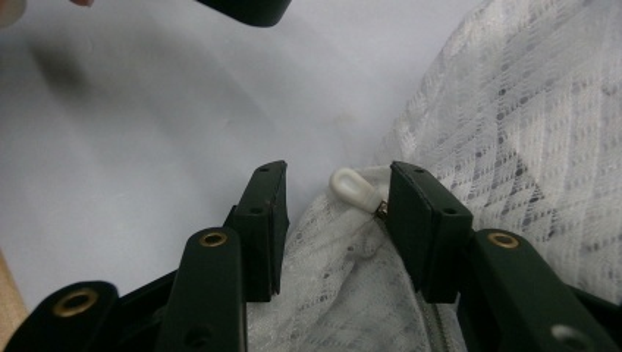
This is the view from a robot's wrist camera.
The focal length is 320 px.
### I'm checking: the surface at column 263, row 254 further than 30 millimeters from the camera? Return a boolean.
true

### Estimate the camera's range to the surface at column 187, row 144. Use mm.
That's 125 millimeters.

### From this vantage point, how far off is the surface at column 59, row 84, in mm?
The camera is 134 millimeters from the surface at column 59, row 84.

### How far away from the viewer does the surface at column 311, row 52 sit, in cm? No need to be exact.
Maybe 16 centimeters.

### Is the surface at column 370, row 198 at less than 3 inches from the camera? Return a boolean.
false

